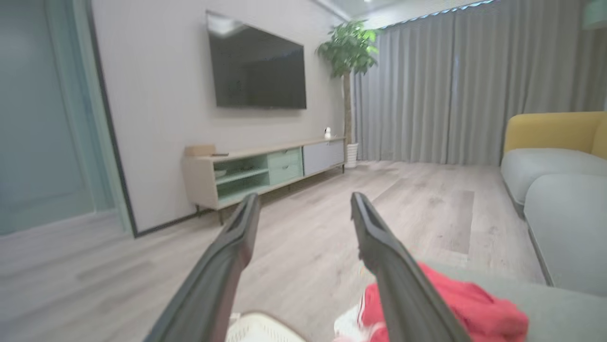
- farther of the surface at 411,246 and the surface at 278,238: the surface at 278,238
- estimated depth of the surface at 542,131: 2.07 m
- greater camera distance (the surface at 269,153, the surface at 260,311): the surface at 269,153
- farther of the surface at 446,262 and the surface at 218,56: the surface at 218,56
- real distance the surface at 411,246 to the surface at 269,153: 1.32 m
- distance the surface at 542,131 to the surface at 446,262: 2.01 m
- Distance (the surface at 218,56, the surface at 278,238): 1.51 m
